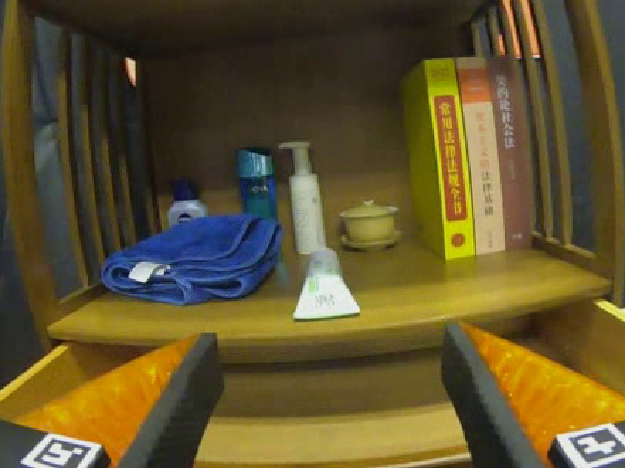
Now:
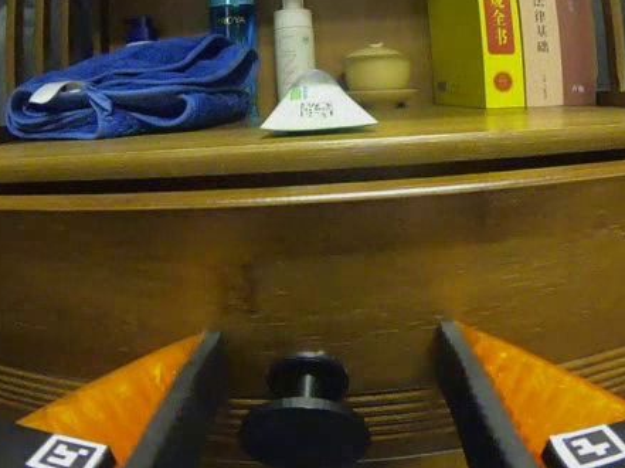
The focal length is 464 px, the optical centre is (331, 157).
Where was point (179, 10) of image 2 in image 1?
[212, 165]
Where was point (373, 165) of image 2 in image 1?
[363, 346]
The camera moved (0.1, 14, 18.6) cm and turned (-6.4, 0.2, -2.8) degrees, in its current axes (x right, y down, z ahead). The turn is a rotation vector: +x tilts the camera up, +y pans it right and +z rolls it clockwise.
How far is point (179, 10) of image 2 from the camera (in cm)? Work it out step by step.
Same point in image 1: (212, 165)
Lens distortion: too large to triangulate
Estimated depth ≈ 54.6 cm
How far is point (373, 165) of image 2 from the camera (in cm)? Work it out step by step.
Same point in image 1: (363, 346)
Lens distortion: too large to triangulate
Estimated depth ≈ 19.8 cm
